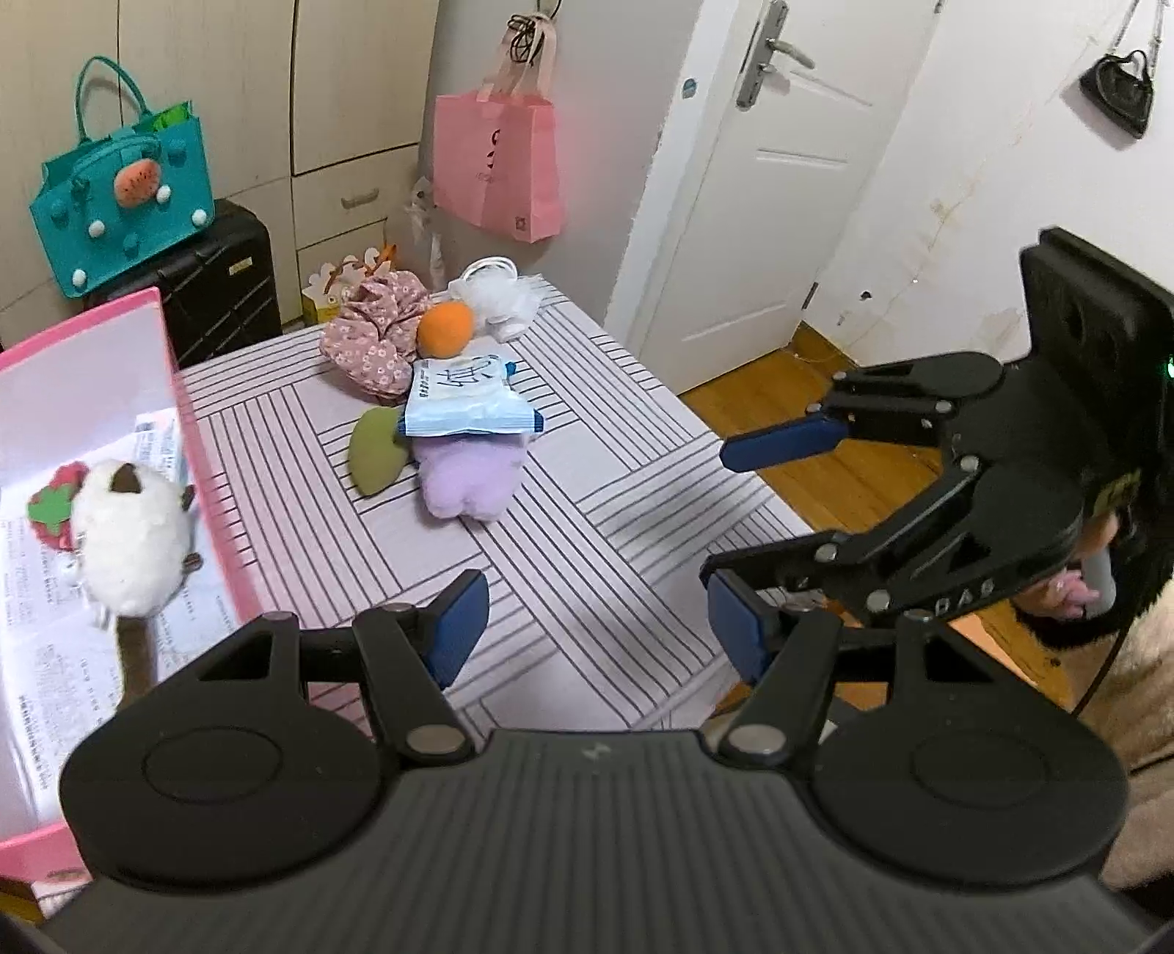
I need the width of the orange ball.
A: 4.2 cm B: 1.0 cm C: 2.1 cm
A
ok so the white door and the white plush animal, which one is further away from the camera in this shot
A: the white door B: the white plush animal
A
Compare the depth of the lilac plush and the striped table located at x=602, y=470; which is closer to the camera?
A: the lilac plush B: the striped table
A
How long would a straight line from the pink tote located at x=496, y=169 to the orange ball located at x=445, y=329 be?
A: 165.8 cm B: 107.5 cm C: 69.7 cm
C
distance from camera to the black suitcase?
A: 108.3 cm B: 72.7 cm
B
